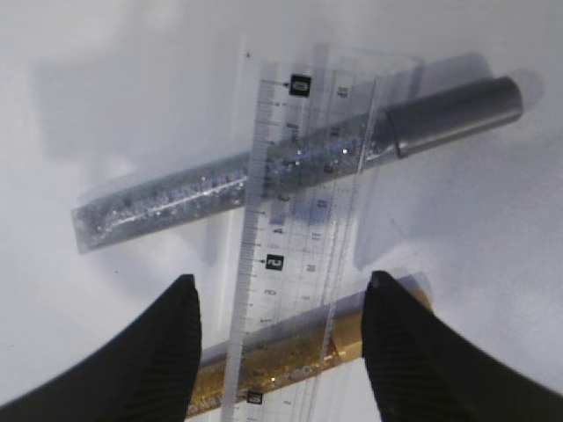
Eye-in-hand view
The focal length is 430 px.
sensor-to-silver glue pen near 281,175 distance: 0.119 meters.
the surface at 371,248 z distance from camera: 0.138 meters.
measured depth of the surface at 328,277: 0.138 meters.
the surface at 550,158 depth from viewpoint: 0.125 meters.
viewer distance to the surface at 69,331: 0.155 meters.
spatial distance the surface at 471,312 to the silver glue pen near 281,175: 0.081 meters.
